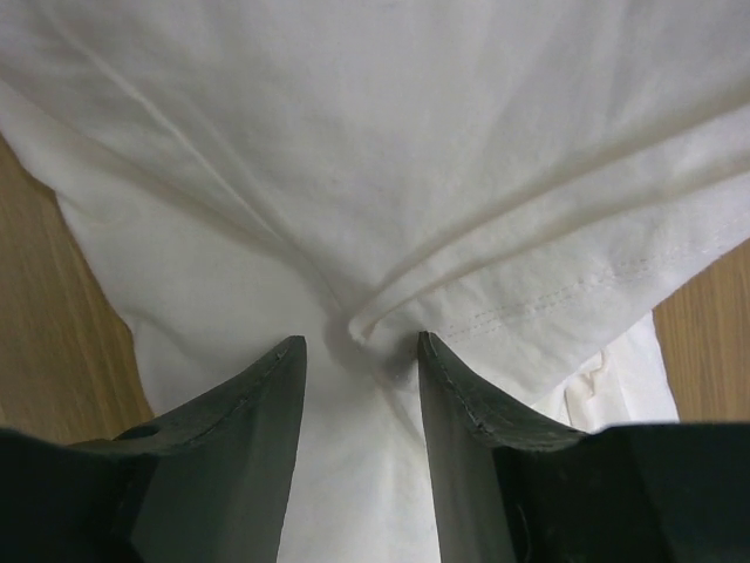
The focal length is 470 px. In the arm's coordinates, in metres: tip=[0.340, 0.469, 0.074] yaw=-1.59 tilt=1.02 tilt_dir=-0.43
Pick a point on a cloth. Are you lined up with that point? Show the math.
Cloth: pixel (500, 176)
Spot straight below the gripper: (332, 340)
Gap right in the picture ≈ 0.030 m
Gap up in the picture ≈ 0.051 m
Picture right, in the arm's axes = (cos(yaw), sin(yaw)) = (cos(-1.59), sin(-1.59)) = (-0.019, -1.000)
Picture up, in the arm's axes = (-sin(yaw), cos(yaw)) = (1.000, -0.019)
Move = gap right * picture right + gap up * picture up = 0.030 * (-0.019, -1.000) + 0.051 * (1.000, -0.019) = (0.050, -0.031) m
Target = tip + move = (0.340, 0.469) + (0.050, -0.031) = (0.390, 0.438) m
Length of the move = sqrt(0.050^2 + (-0.031)^2) = 0.059 m
Lined up (within 0.02 m)? 0.059 >= 0.02, so no
